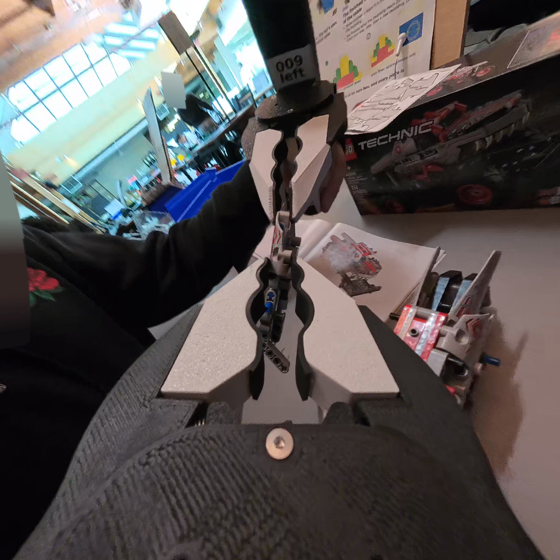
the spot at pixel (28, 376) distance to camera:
22.6 cm
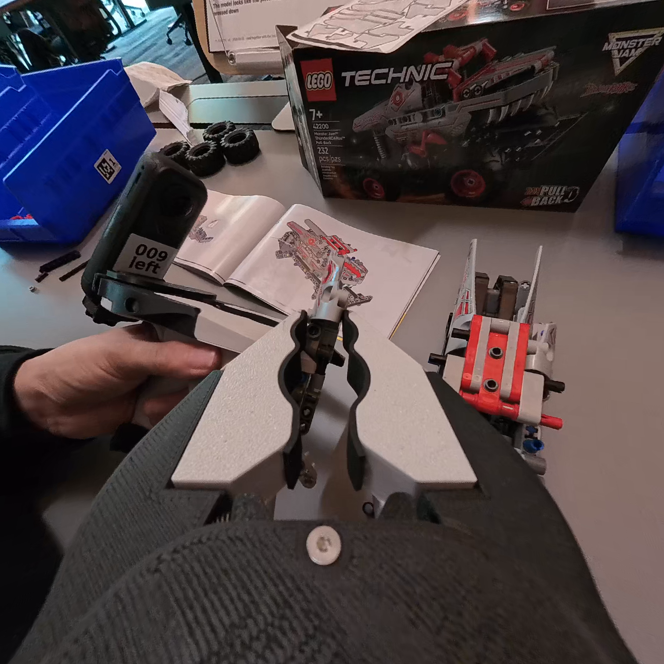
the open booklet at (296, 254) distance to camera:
31.6 cm
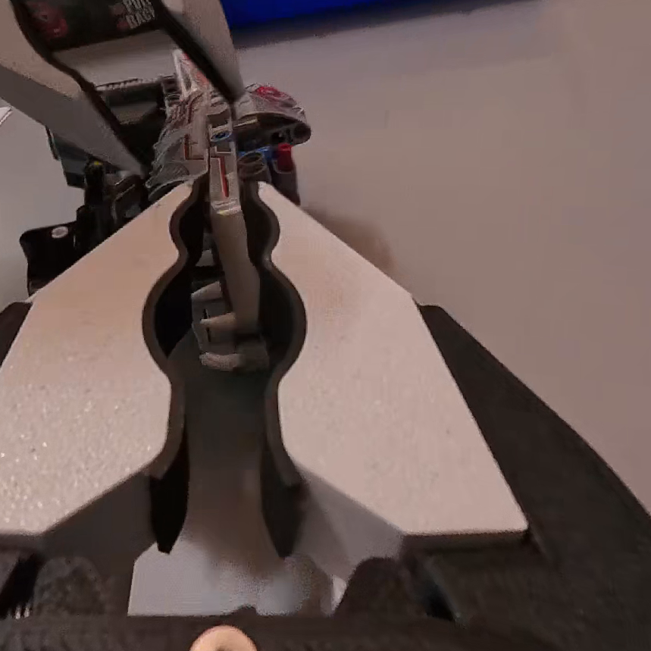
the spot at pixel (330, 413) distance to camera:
8.0 cm
